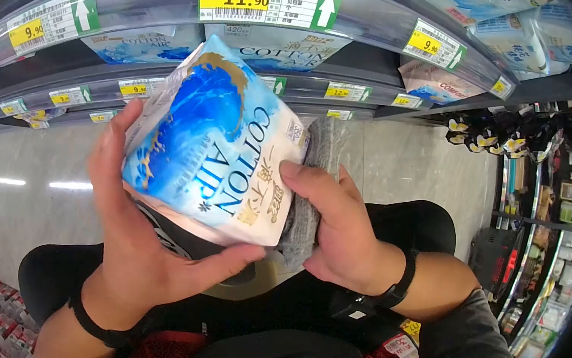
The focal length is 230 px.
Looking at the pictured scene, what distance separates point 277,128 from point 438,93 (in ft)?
1.259

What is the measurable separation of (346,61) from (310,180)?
0.282 m

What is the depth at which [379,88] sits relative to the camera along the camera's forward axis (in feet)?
1.277

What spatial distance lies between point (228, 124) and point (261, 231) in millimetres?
77

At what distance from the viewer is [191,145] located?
0.115 meters

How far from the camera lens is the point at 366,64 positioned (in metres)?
0.359

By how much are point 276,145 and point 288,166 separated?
0.058 ft

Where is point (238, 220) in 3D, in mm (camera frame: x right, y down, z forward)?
(-29, 27, 143)

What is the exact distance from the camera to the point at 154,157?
4.01 inches

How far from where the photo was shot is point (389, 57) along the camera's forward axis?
368 mm

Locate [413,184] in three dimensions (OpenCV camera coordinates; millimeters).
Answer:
(611, 40, 991)

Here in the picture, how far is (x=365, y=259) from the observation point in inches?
7.20

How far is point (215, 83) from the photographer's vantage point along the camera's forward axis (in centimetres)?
12.9

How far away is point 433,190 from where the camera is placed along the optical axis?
1.068 m

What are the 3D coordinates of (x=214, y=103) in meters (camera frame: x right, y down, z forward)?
(-0.041, -0.044, 0.126)

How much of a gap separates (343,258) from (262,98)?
0.456ft

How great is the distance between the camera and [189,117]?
0.372 feet
